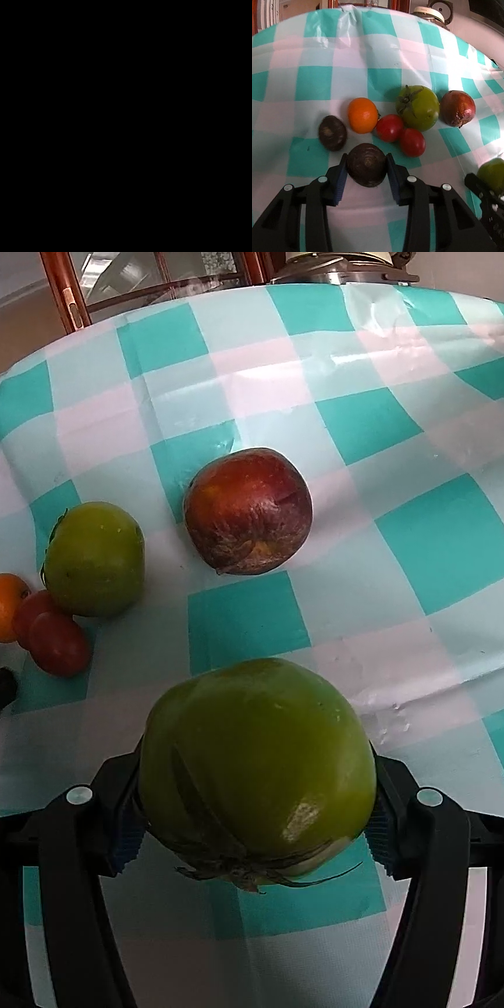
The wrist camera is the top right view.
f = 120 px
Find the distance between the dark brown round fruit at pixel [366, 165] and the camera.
I'd estimate 9.9 cm.

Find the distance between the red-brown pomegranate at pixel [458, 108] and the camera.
I'd estimate 15.8 cm.

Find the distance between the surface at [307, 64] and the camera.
I'd estimate 14.3 cm.

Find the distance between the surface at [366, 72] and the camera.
I'd estimate 17.9 cm.

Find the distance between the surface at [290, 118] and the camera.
I'd estimate 13.7 cm.

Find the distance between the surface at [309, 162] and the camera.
I'd estimate 12.3 cm.

